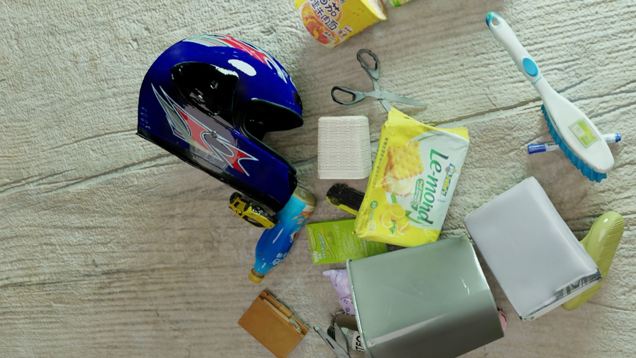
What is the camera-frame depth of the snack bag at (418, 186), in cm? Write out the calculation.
Edge pixels: (429, 125), (395, 245)
True size parallel to the image plane ~ 22.3 cm
Apparent size = sqrt((429 - 395)**2 + (245 - 125)**2) = 125 px
Focal length ~ 510 px
Distance from the camera = focal length * true size / apparent size = 510 * 22.3 / 125 = 91.0 cm
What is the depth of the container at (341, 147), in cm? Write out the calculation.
Edge pixels: (344, 115), (343, 179)
True size parallel to the image plane ~ 11.7 cm
Apparent size = sqrt((344 - 343)**2 + (179 - 115)**2) = 64 px
Distance from the camera = focal length * true size / apparent size = 510 * 11.7 / 64 = 93.2 cm
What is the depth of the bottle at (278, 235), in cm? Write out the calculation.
Edge pixels: (306, 190), (251, 281)
True size parallel to the image plane ~ 21.4 cm
Apparent size = sqrt((306 - 251)**2 + (281 - 190)**2) = 106 px
Distance from the camera = focal length * true size / apparent size = 510 * 21.4 / 106 = 103.0 cm
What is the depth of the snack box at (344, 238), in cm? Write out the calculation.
Edge pixels: (310, 254), (386, 244)
True size parallel to the image plane ~ 15.0 cm
Apparent size = sqrt((386 - 310)**2 + (254 - 244)**2) = 77 px
Distance from the camera = focal length * true size / apparent size = 510 * 15.0 / 77 = 99.4 cm
